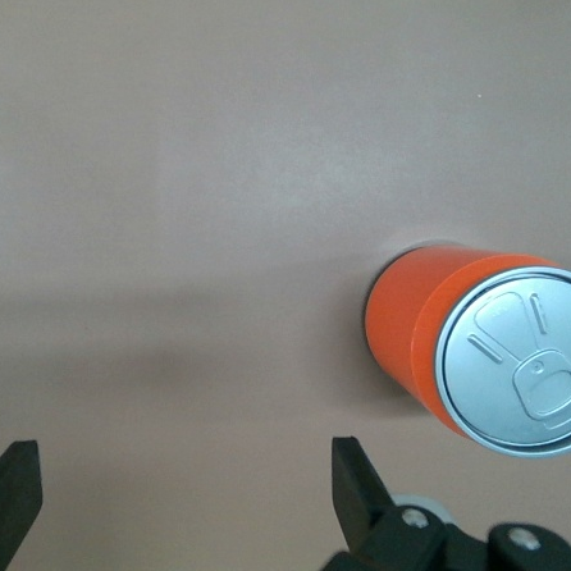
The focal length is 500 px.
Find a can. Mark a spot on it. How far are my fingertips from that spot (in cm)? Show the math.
Where the fingertips would meet: at (186, 446), depth ≈ 16.4 cm
Can: at (505, 341), depth ≈ 41.7 cm
Ahead = object depth − fingertip depth = 41.7 − 16.4 = 25.3 cm
Right of the fingertips ≈ 25.3 cm
Down from the fingertips ≈ 0.4 cm
Total distance = √(ahead² + right² + down²) = √(25.3² + 25.3² + 0.4²) = 35.8 cm
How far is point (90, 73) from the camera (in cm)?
60.5
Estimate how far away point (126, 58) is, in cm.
60.2
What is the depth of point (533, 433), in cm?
42.6
